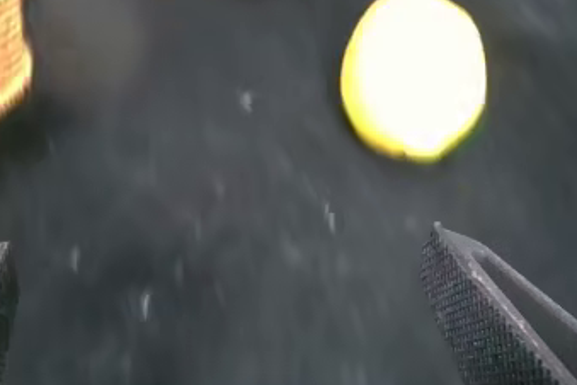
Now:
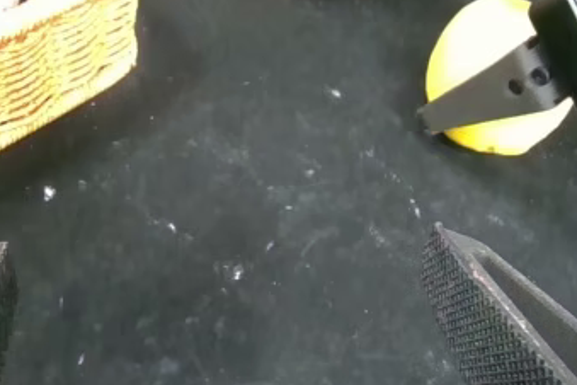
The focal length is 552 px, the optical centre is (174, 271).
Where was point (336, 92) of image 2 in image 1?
[246, 102]
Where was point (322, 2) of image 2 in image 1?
[227, 1]
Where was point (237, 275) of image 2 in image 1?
[146, 304]
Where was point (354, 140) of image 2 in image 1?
[267, 150]
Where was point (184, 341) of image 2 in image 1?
[91, 381]
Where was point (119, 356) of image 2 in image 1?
out of view
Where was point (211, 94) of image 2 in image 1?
[115, 109]
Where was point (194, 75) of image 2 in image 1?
[96, 89]
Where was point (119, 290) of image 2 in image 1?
[19, 331]
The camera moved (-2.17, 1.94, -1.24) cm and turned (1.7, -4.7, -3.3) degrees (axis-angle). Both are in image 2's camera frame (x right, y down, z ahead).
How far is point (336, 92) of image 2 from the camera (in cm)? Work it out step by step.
In image 1: (246, 102)
Lens distortion: small
Corrected for the turn = (246, 102) rotated by (-1.7, 4.7, 3.3) degrees = (301, 123)
Disparity in x = 301 - 336 = -35 px
Pixels from centre = 301 - 174 = 127 px
Depth = (focal length · move right - pixels from centre · move ahead) / disparity = (552 · (-2.17) - 127 · (-1.24)) / (-35) = (-1197.84 - (-157.48)) / (-35) = -1040.36 / (-35) = 29.7 cm
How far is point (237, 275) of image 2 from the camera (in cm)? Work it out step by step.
In image 1: (146, 304)
Lens distortion: small
Corrected for the turn = (146, 304) rotated by (-1.7, 4.7, 3.3) degrees = (189, 320)
Disparity in x = 189 - 237 = -48 px
Pixels from centre = 189 - 174 = 15 px
Depth = (focal length · move right - pixels from centre · move ahead) / disparity = (552 · (-2.17) - 15 · (-1.24)) / (-48) = (-1197.84 - (-18.6)) / (-48) = -1179.24 / (-48) = 24.6 cm
